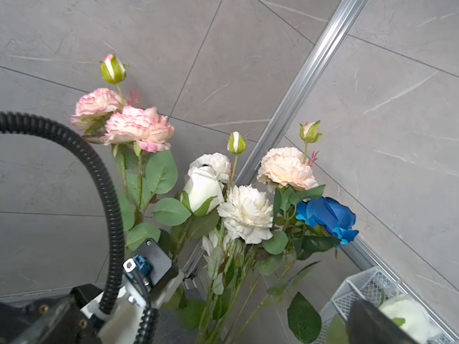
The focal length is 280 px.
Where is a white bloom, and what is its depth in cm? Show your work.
Pixel: (245, 212)
Opposite edges: (220, 214), (272, 214)
Apparent size = 272 − 220 = 52 px
Actual size ≈ 6.3 cm
Depth = focal length × actual size ÷ apparent size = 280 × 6.3 ÷ 52 = 33.9 cm
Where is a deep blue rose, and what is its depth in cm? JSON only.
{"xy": [325, 212], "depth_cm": 33.9}
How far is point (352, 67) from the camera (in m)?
0.587
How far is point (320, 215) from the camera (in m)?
0.338
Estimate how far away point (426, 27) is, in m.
0.492
